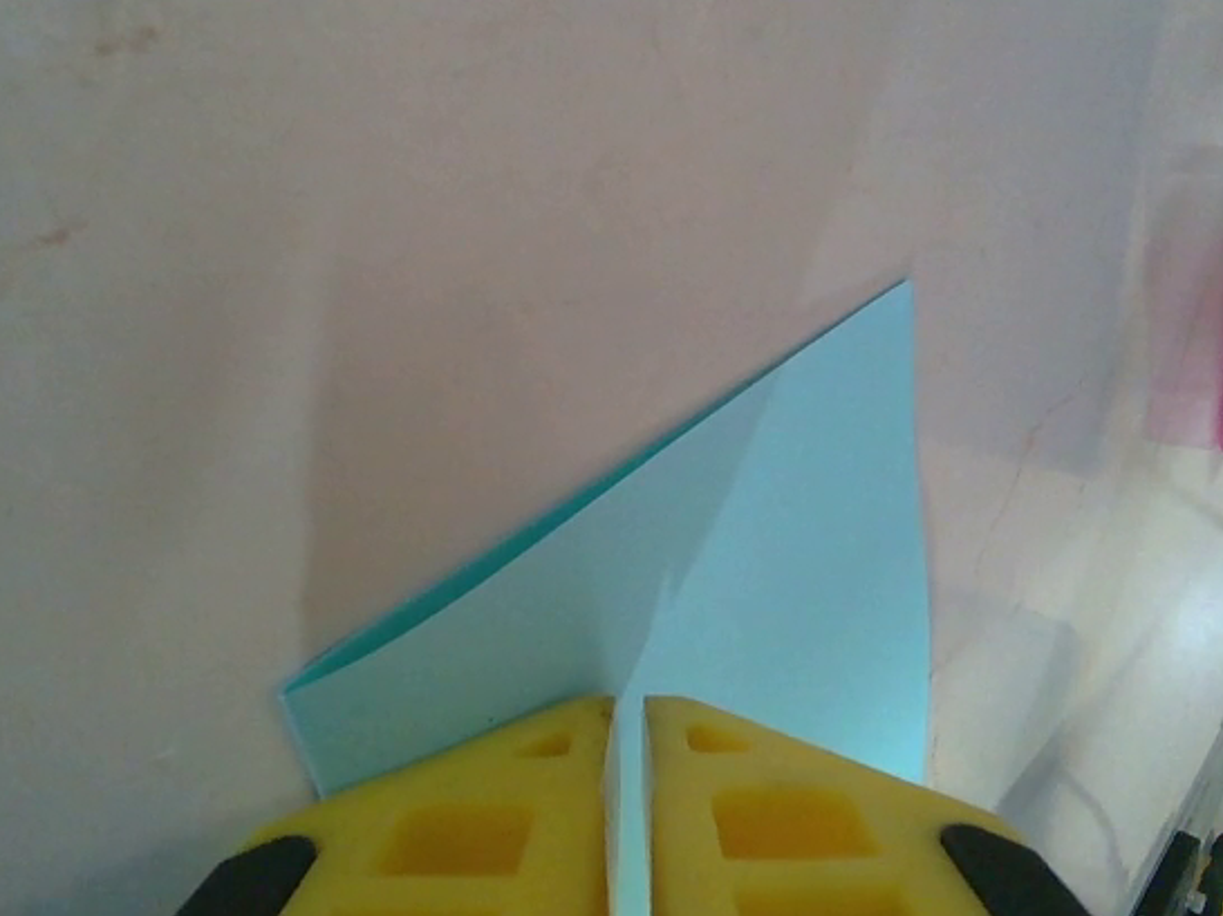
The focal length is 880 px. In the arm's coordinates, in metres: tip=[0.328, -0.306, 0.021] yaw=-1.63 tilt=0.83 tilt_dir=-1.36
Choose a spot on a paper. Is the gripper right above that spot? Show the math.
Paper: pixel (740, 572)
Spot straight below the gripper: (602, 728)
Error right in the image ≈ 0.023 m
Error up in the image ≈ 0.010 m
Image right, in the arm's axes = (cos(yaw), sin(yaw)) = (cos(-1.63), sin(-1.63)) = (-0.059, -0.998)
Image up, in the arm's axes = (-sin(yaw), cos(yaw)) = (0.998, -0.059)
Move = error right × image right + error up × image up = 0.023 × (-0.059, -0.998) + 0.010 × (0.998, -0.059) = (0.009, -0.024) m
Target = tip + move = (0.328, -0.306) + (0.009, -0.024) = (0.337, -0.330) m
Distance to move = √(0.009² + (-0.024)²) = 0.026 m
Lined up (within 0.02 m)? 0.026 ≥ 0.02, so no
